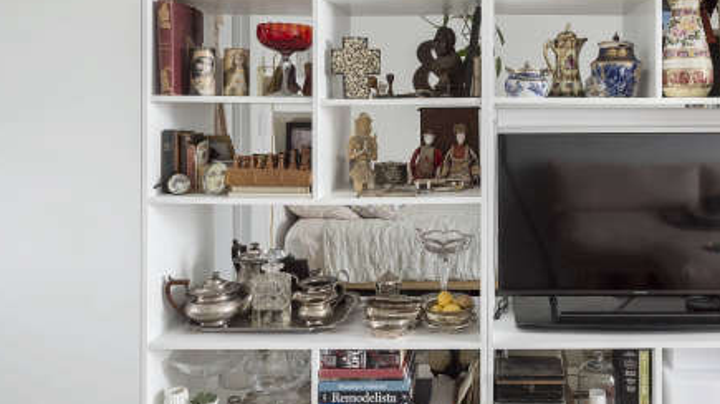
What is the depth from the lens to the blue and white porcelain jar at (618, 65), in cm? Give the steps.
Edge pixels: (615, 32), (615, 97)
Physical size parallel to the image plane ≈ 20.7 cm
Size in pixels = 97 - 32 = 65 px
Focal length ≈ 700 px
Depth = focal length * physical size / size in pixels = 700 * 20.7 / 65 = 222.9 cm
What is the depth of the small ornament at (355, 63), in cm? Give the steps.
Edge pixels: (355, 35), (355, 99)
Physical size parallel to the image plane ≈ 20.4 cm
Size in pixels = 99 - 35 = 64 px
Depth = focal length * physical size / size in pixels = 700 * 20.4 / 64 = 223.1 cm
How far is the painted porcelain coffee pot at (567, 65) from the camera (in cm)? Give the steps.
Edge pixels: (567, 24), (564, 97)
Physical size parallel to the image plane ≈ 23.6 cm
Size in pixels = sqrt((567 - 564)^2 + (97 - 24)^2) = 73 px
Depth = focal length * physical size / size in pixels = 700 * 23.6 / 73 = 226.3 cm
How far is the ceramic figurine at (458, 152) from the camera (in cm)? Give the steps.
Edge pixels: (459, 123), (459, 188)
Physical size parallel to the image plane ≈ 21.6 cm
Size in pixels = 188 - 123 = 65 px
Depth = focal length * physical size / size in pixels = 700 * 21.6 / 65 = 232.6 cm
